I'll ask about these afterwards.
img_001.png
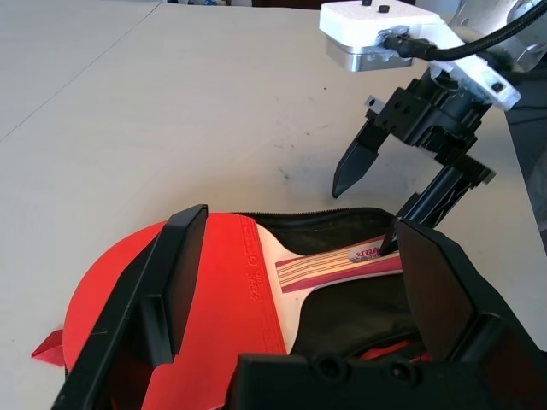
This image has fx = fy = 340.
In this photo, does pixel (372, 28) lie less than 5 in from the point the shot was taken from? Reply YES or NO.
NO
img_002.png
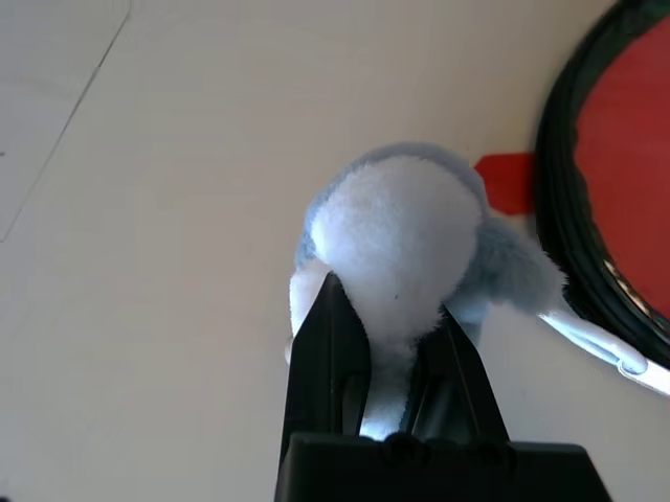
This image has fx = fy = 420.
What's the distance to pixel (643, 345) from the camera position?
Approximately 5.5 in
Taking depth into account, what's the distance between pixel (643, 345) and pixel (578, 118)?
Approximately 3.4 in
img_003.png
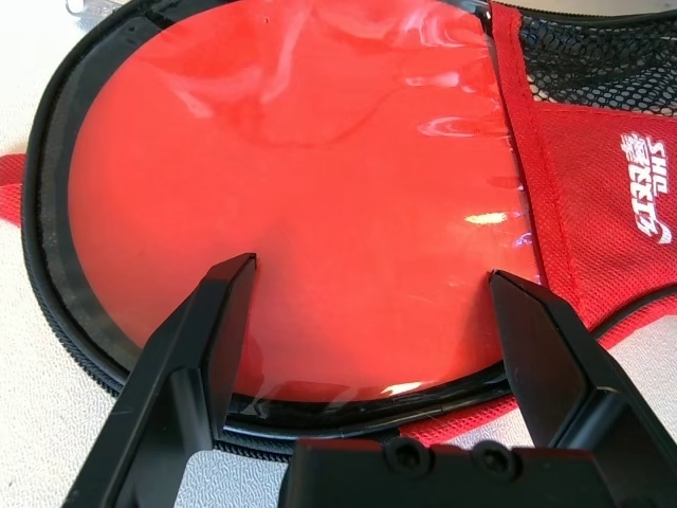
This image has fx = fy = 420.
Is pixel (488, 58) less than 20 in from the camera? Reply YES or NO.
YES
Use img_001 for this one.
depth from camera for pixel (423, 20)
Approximately 7.2 in
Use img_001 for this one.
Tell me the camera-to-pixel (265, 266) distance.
Approximately 10.6 in
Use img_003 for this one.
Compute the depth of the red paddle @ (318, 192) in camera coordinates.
Approximately 5.6 in
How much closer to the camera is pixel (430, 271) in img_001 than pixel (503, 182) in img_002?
2.9 in
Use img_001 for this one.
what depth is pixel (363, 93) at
Approximately 16.7 in
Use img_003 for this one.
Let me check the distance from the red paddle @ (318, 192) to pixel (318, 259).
Approximately 0.9 in
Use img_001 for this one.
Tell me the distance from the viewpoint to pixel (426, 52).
Approximately 6.8 in
